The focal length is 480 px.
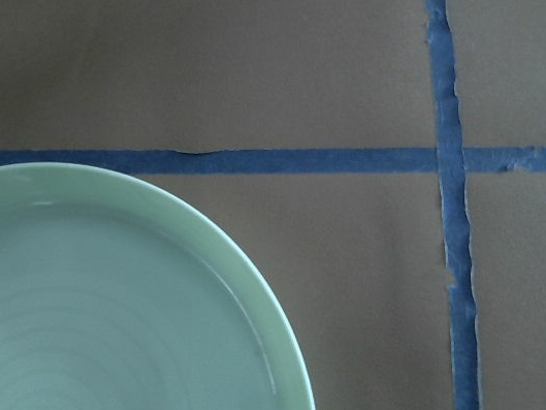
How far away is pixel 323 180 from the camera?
17.9cm

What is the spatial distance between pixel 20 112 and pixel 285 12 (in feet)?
0.370

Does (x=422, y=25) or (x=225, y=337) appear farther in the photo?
(x=422, y=25)

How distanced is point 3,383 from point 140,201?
7.8cm

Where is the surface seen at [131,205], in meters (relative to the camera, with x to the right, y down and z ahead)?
(-0.050, 0.000, 0.171)

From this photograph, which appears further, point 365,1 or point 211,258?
point 365,1

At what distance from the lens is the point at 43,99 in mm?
192

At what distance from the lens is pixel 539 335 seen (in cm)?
16.3

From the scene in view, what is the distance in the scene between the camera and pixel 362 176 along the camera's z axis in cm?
17.9

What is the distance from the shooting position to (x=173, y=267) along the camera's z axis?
171mm

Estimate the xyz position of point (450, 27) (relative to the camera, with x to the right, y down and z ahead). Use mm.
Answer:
(71, -71, 189)

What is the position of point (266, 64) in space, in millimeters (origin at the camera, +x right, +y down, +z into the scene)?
(-2, -56, 190)

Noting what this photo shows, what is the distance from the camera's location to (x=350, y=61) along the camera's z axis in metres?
0.188

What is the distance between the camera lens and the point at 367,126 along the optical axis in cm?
18.2

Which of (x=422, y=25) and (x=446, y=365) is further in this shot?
(x=422, y=25)

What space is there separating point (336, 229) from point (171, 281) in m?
0.062

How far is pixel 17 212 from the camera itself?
0.175 metres

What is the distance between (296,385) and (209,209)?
0.227 ft

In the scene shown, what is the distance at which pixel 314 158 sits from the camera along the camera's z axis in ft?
0.594
